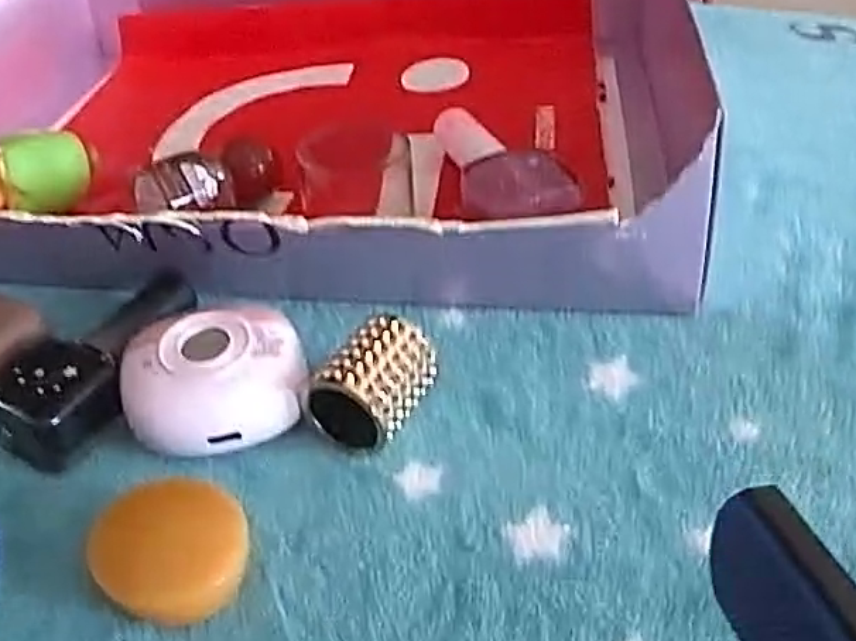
**Find the distance between the lilac box and the camera.
A. 149.3 centimeters
B. 285.1 centimeters
C. 78.2 centimeters
D. 41.0 centimeters**
D. 41.0 centimeters

**Length of the studded gold cylinder?
A. 5.1 centimeters
B. 3.6 centimeters**
B. 3.6 centimeters

**How far does the camera sit from the studded gold cylinder?
A. 34.5 centimeters
B. 21.1 centimeters
C. 12.9 centimeters
D. 7.9 centimeters**
B. 21.1 centimeters

